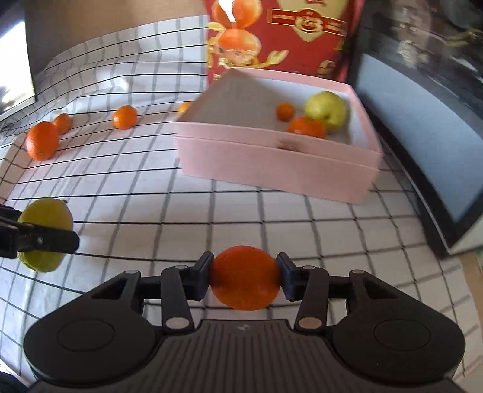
The small orange fruit at <285, 111> is approximately 29 mm in width.
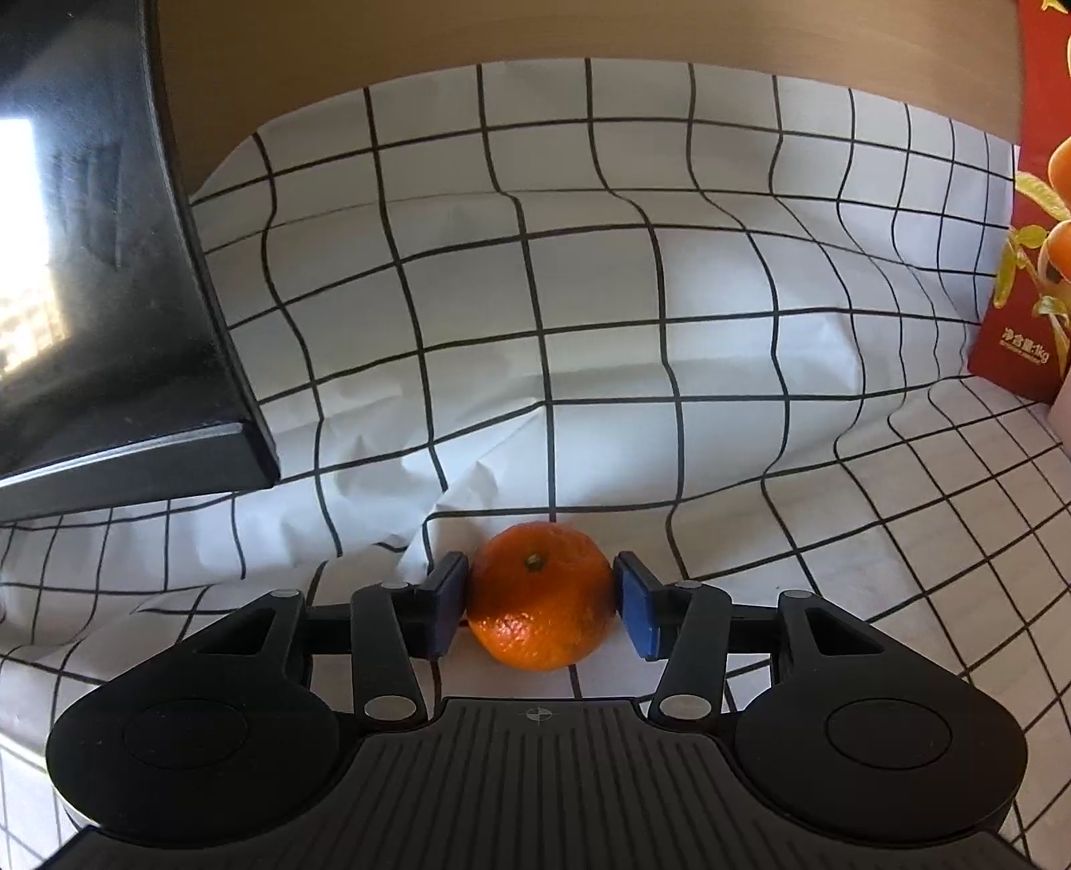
The small mandarin at <539, 596> is approximately 38 mm in width.
